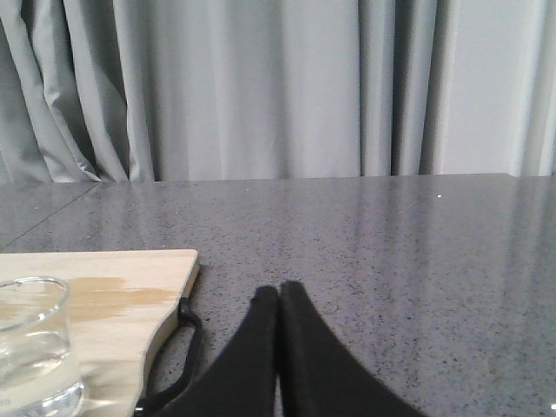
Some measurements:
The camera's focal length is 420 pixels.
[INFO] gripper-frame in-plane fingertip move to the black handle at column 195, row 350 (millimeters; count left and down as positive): [+53, +112]
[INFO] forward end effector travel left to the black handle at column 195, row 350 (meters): 0.120
